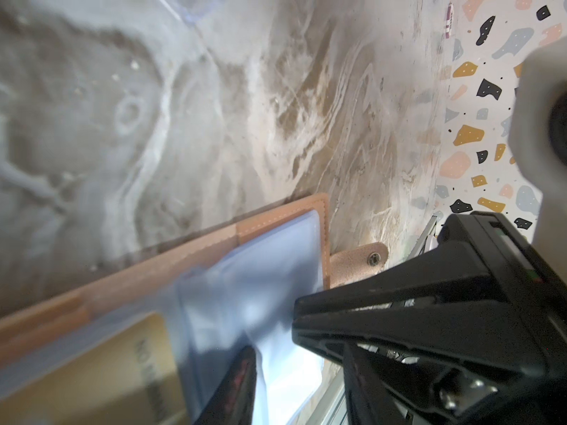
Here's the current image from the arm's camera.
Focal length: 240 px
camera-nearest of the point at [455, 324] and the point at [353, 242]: the point at [455, 324]
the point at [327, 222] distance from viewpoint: 5.3 inches
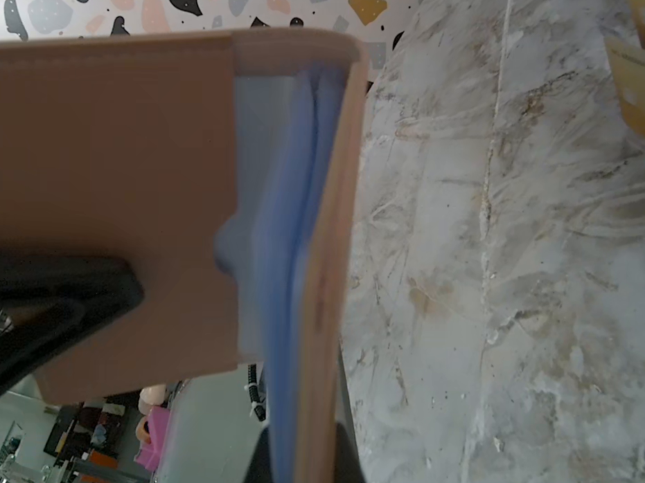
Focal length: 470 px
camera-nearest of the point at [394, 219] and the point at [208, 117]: the point at [208, 117]
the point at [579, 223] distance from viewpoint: 9.8 inches
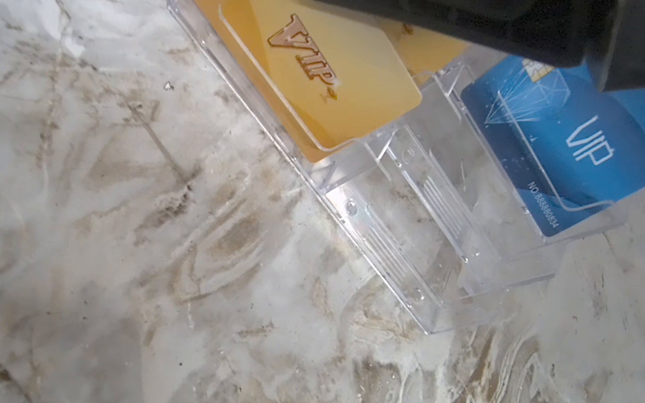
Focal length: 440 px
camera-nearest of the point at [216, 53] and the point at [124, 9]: the point at [124, 9]
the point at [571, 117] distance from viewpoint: 9.1 inches
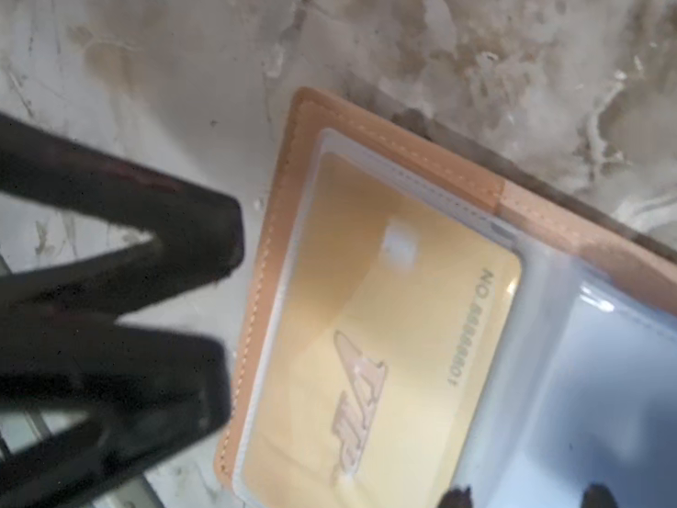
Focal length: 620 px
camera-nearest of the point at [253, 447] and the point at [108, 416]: the point at [108, 416]
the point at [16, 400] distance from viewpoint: 3.7 inches
